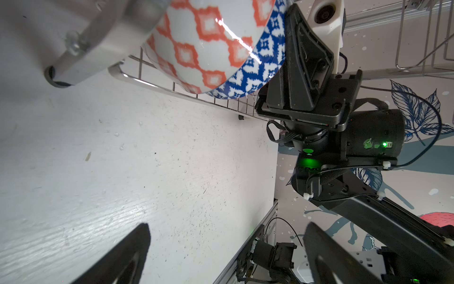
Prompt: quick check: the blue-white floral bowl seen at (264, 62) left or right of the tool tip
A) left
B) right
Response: B) right

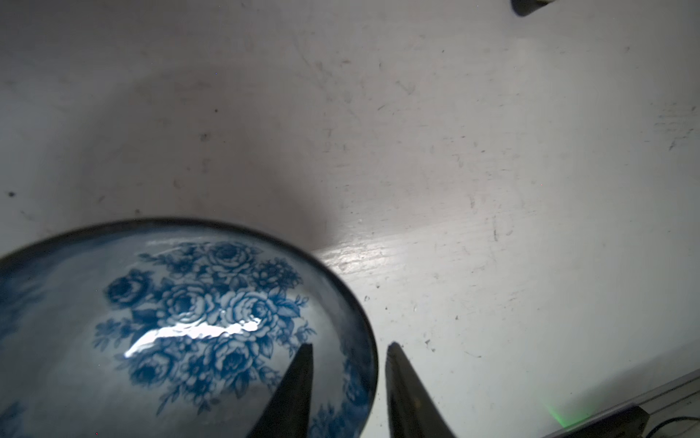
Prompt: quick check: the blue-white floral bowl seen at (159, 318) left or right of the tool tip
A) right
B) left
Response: B) left

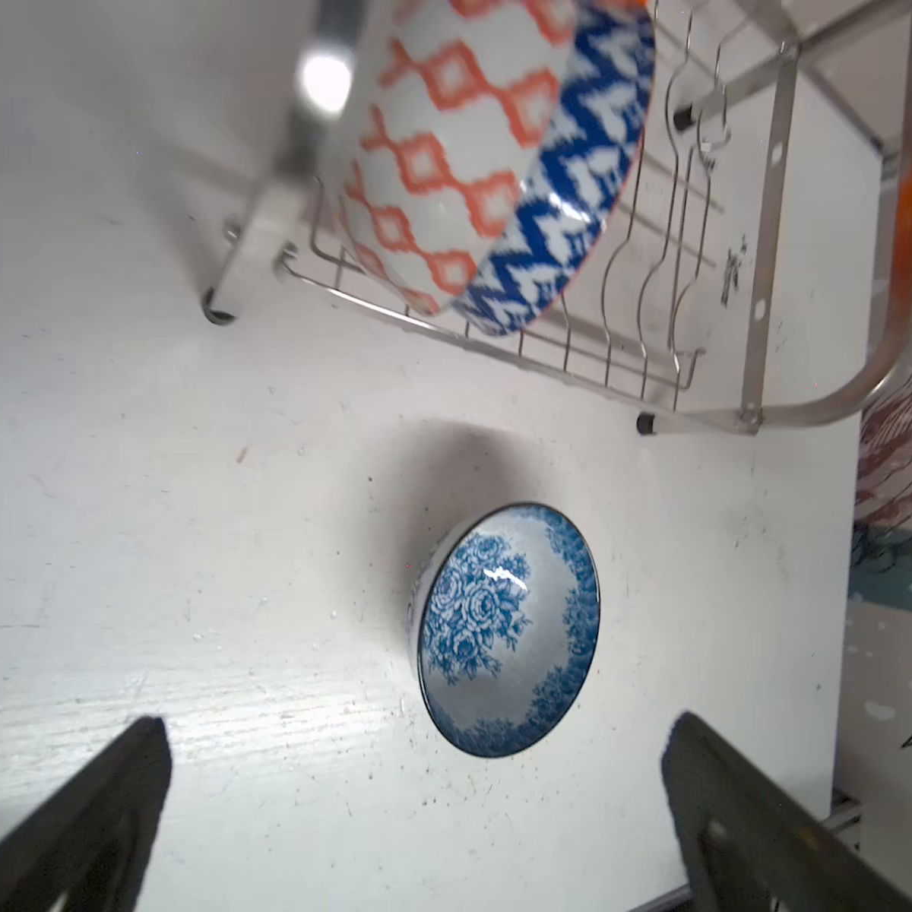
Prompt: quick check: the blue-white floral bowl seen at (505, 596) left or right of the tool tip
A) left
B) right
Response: B) right

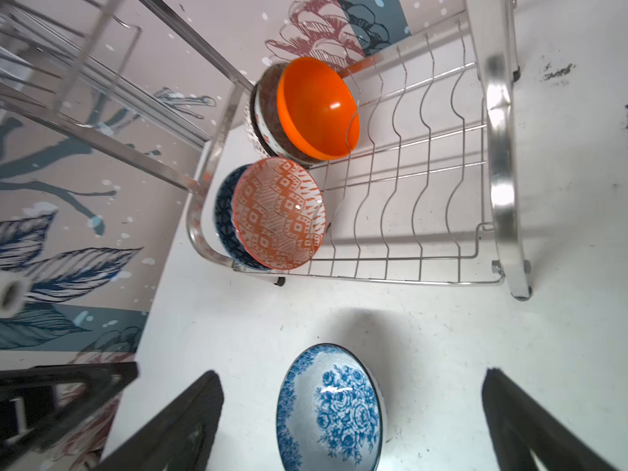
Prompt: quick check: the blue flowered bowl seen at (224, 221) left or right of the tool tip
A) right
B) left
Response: B) left

